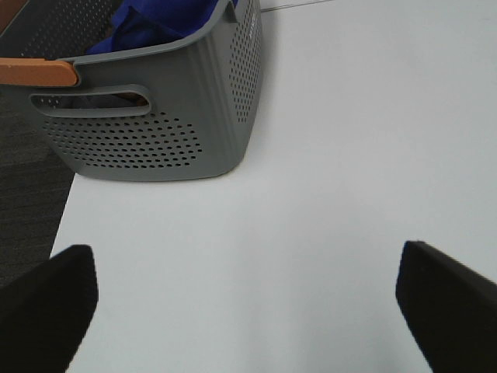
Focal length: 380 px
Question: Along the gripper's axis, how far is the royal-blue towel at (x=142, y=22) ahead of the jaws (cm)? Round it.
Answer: I'd say 41 cm.

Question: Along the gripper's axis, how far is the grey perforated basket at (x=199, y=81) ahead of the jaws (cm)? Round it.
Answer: I'd say 25 cm.

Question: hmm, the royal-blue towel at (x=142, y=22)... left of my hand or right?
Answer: Left, that's it.

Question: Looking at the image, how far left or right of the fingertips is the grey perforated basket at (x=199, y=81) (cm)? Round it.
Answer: Something like 4 cm left.

